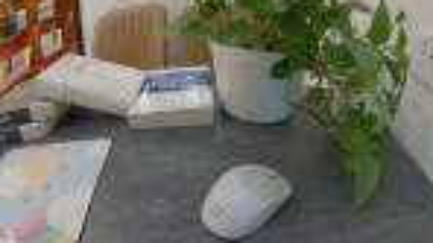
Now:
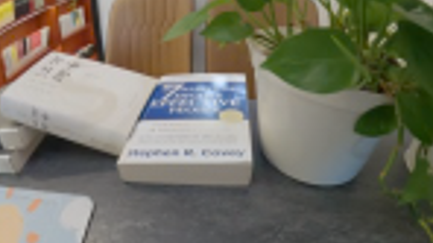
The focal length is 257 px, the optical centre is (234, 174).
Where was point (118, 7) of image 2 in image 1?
[101, 25]
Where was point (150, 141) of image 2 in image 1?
[148, 103]
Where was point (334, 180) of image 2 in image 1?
[272, 118]
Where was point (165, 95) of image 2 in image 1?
[154, 80]
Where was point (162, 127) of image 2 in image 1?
[154, 96]
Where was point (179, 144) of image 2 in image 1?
[167, 103]
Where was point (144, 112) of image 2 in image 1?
[142, 90]
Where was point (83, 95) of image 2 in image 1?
[98, 79]
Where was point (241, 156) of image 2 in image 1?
[207, 104]
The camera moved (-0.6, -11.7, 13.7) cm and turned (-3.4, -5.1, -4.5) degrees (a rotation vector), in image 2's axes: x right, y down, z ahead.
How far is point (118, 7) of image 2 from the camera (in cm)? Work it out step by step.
In image 1: (101, 25)
Lens distortion: too large to triangulate
Depth ≈ 87.1 cm
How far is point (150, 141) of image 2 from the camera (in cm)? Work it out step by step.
In image 1: (148, 103)
Lens distortion: too large to triangulate
Depth ≈ 26.6 cm
